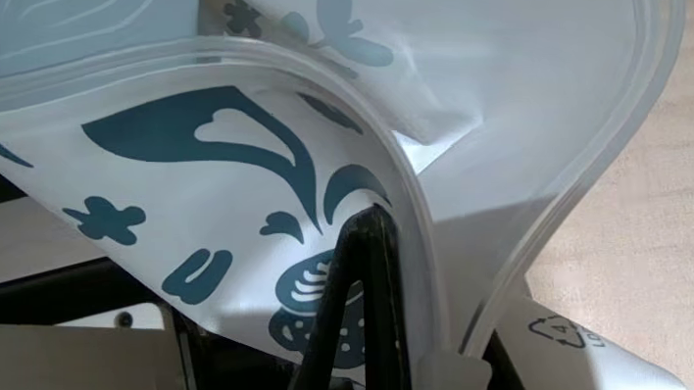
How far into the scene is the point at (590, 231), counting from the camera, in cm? Close to 22.0 centimeters.
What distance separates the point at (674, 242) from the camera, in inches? Looks like 8.5 inches.
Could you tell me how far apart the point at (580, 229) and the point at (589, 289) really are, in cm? That's roughly 2.1 centimeters.
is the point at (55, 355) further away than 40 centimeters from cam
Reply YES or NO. NO
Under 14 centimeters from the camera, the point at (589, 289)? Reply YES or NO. NO
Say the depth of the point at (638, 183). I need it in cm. It's about 22.1 centimeters away.
